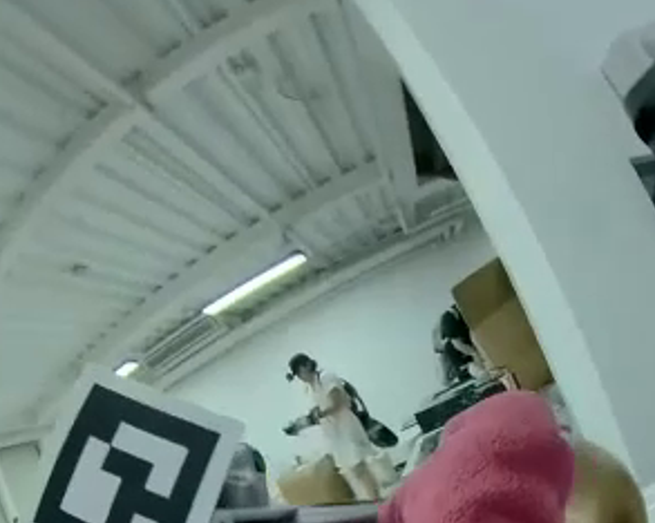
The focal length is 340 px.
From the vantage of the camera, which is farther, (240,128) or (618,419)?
(240,128)

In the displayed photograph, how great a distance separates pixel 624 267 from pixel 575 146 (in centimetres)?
23.8

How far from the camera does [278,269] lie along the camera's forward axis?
3698 mm

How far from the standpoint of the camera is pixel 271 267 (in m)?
3.676

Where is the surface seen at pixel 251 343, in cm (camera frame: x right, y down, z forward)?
(-100.0, 99.6, 442.5)

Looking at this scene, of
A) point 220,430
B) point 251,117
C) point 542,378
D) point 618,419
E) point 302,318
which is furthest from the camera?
point 302,318

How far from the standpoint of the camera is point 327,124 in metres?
2.726

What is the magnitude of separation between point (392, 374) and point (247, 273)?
199.0 cm

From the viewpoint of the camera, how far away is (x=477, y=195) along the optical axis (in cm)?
74.7

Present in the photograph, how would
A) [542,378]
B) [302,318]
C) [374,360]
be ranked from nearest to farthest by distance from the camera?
[542,378], [374,360], [302,318]

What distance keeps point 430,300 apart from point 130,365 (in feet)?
12.590

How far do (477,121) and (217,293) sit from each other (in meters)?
3.837

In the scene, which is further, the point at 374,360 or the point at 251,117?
the point at 374,360

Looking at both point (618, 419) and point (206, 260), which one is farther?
point (206, 260)

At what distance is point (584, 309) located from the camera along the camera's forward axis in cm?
44.4

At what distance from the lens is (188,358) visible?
14.743 feet

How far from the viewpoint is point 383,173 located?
3.138 m

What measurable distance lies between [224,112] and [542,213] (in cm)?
227.1

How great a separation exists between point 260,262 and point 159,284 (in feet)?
3.689

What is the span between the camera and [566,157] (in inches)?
20.73

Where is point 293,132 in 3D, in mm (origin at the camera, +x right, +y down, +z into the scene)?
(-267, -954, 2710)

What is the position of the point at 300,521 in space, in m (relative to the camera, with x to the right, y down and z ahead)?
(-0.016, 0.091, 0.101)

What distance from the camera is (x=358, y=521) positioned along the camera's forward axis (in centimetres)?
10.5
